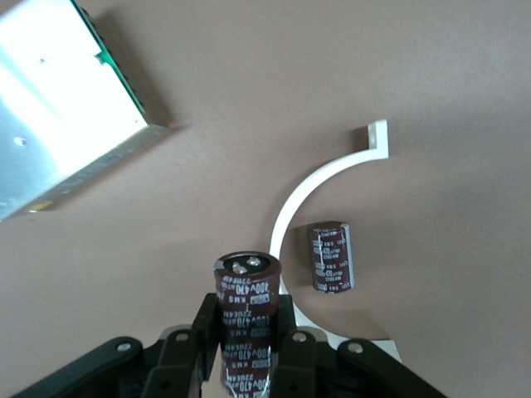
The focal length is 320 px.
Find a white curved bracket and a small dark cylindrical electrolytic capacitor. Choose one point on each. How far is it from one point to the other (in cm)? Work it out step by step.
White curved bracket: at (378, 148), depth ≈ 21.3 cm
Small dark cylindrical electrolytic capacitor: at (328, 236), depth ≈ 21.9 cm
Difference across the image ≈ 6.7 cm
Depth difference = 21.9 − 21.3 = 0.6 cm
Distance = √(difference across the image² + depth difference²) = √(6.7² + 0.6²) = 6.7 cm
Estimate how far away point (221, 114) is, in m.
0.237
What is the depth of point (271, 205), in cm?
24.7
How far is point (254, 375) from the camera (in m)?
0.140
